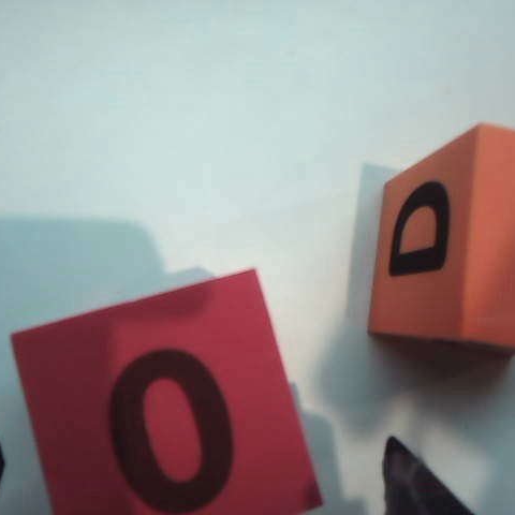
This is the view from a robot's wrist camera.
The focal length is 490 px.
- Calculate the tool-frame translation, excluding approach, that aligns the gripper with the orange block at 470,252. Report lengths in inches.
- 2.4 in right, 1.1 in up
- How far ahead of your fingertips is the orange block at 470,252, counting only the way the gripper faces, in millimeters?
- about 33 mm
